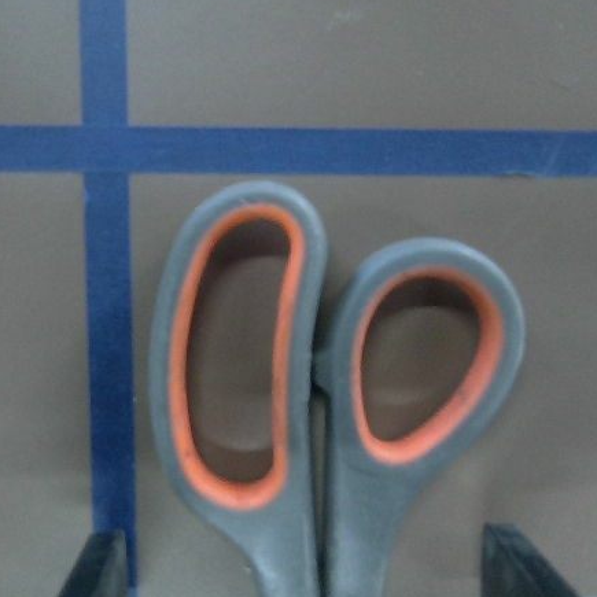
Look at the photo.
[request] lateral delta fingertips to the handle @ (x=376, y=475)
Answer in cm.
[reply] Right by 1.5 cm.
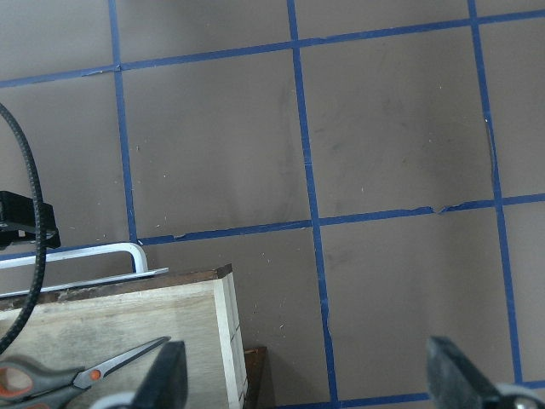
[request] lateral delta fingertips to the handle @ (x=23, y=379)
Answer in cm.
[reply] Left by 27.0 cm.
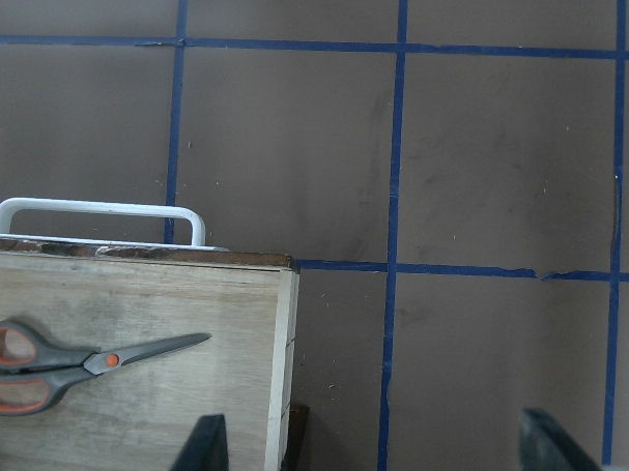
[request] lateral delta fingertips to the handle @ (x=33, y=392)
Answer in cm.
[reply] Left by 26.5 cm.
